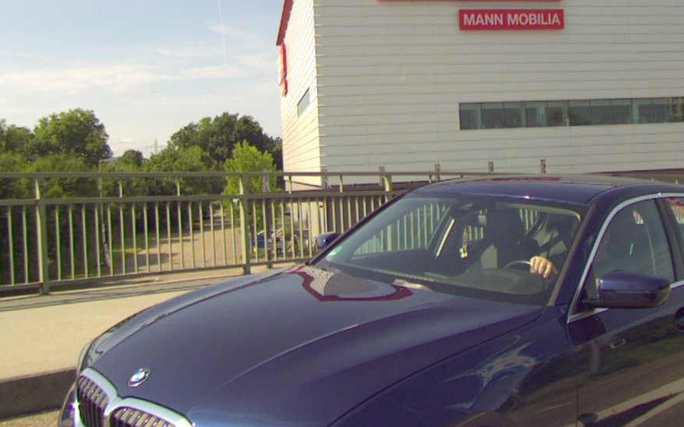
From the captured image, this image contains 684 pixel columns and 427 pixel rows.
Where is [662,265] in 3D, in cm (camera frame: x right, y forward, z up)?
(162, 401, -25)

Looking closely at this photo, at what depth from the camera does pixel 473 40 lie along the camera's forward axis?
2787 inches

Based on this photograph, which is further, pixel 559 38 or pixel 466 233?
pixel 559 38

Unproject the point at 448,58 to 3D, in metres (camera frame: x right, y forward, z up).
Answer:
(9.76, 70.26, 13.57)

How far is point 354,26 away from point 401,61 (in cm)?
513

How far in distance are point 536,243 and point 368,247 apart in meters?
1.10

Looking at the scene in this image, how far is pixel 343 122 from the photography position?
6817 cm

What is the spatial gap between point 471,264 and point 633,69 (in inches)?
2994

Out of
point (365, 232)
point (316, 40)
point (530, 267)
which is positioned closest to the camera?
point (365, 232)

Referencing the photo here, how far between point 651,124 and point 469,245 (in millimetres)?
76662

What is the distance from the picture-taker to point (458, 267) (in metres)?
4.97

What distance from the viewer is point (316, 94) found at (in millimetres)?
67417

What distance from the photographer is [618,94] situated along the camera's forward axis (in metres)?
74.4

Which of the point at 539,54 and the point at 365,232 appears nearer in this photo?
the point at 365,232

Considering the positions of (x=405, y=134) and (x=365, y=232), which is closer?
(x=365, y=232)

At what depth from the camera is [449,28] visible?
70.2 metres

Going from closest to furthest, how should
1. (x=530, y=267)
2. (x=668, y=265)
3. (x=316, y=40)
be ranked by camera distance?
(x=668, y=265) → (x=530, y=267) → (x=316, y=40)

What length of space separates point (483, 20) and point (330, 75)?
15140 millimetres

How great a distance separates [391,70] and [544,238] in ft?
215

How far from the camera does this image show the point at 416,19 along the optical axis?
6933 cm

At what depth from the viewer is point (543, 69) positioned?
2855 inches

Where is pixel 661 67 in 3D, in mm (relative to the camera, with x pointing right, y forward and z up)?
(30812, 75434, 13519)

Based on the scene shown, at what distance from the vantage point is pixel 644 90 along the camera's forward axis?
75.1m
